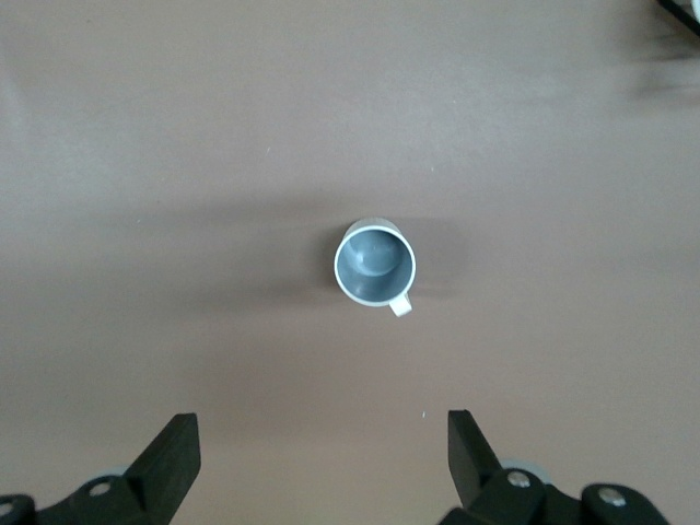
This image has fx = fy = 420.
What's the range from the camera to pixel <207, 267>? 20.8 inches.
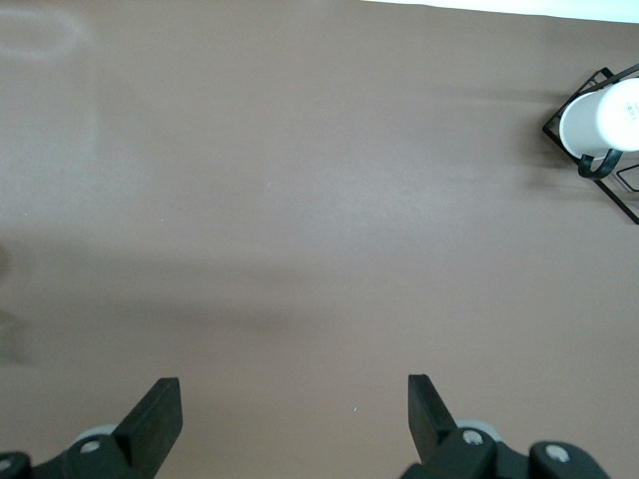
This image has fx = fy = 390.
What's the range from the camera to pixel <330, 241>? 24.6 inches.
